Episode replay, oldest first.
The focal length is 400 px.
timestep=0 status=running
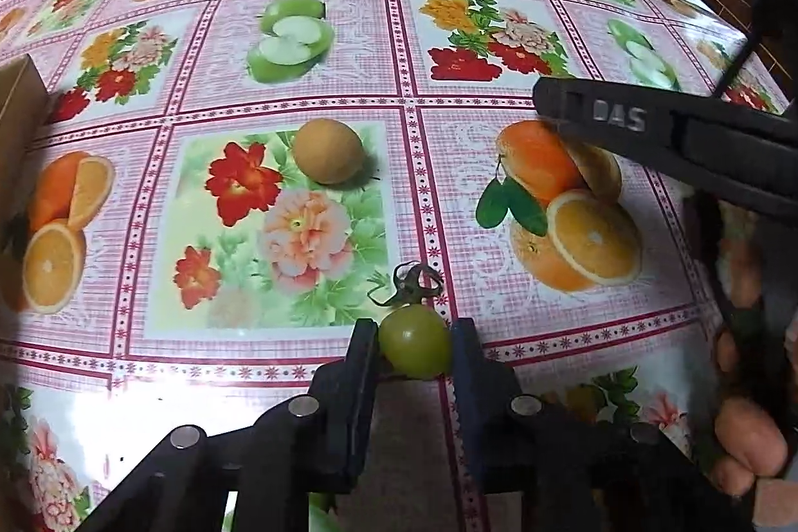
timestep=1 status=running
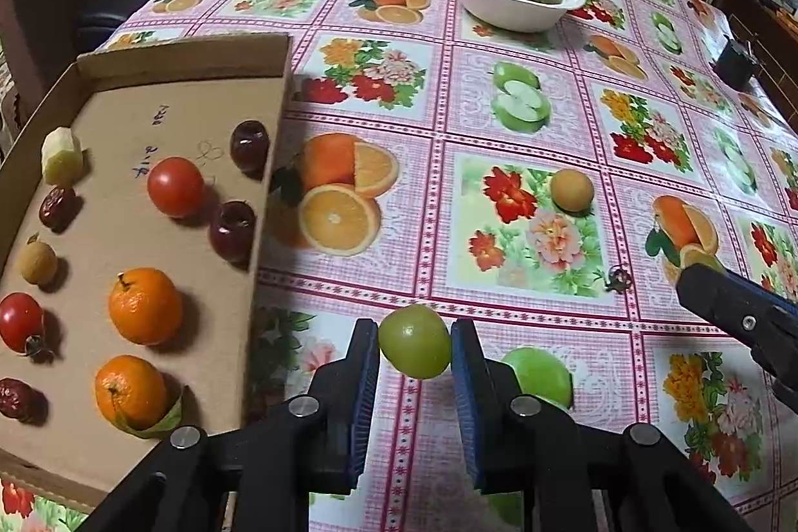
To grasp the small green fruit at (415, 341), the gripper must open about 21 millimeters.
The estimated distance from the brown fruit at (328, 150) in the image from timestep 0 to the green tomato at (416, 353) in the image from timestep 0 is 78 millimeters.
